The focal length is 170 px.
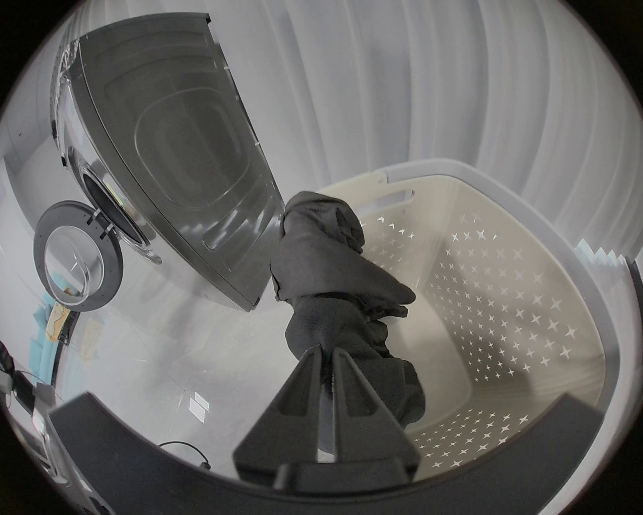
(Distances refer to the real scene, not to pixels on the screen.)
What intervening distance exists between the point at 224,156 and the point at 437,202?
482mm

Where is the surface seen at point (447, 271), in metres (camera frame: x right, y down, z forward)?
(0.255, 0.029, 0.306)

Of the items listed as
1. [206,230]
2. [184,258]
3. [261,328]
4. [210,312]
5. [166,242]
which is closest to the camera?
[166,242]

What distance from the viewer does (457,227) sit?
24.3 centimetres

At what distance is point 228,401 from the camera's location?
1.187 feet

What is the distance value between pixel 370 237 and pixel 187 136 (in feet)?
1.405

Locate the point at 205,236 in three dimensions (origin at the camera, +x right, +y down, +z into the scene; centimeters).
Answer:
(-26.5, -4.7, 35.1)

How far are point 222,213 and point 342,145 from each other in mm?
374

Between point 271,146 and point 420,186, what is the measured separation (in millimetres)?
467

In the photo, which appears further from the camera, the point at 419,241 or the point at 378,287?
the point at 419,241

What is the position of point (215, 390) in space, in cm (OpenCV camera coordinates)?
(-31.5, 39.7, 38.6)

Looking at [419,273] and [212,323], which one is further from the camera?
[212,323]

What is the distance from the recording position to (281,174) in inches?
22.03

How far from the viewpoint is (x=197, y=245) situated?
1.094 ft

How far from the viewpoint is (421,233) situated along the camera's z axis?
1.014 ft

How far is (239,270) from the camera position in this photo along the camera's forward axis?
0.461 metres

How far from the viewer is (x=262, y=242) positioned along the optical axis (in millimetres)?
549

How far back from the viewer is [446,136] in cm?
32.2

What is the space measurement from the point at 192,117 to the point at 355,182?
0.387 m

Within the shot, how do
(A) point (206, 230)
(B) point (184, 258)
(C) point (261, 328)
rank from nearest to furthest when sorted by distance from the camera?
(B) point (184, 258)
(A) point (206, 230)
(C) point (261, 328)

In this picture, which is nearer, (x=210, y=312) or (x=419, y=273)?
(x=419, y=273)

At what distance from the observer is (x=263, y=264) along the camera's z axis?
0.563 metres

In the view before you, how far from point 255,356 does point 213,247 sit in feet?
1.057
